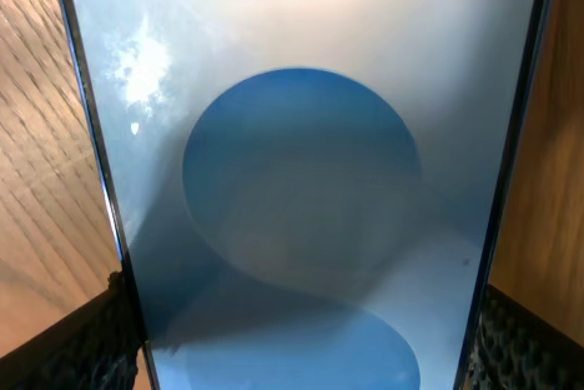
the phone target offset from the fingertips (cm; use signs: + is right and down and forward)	[0.1, -5.6, 0.2]
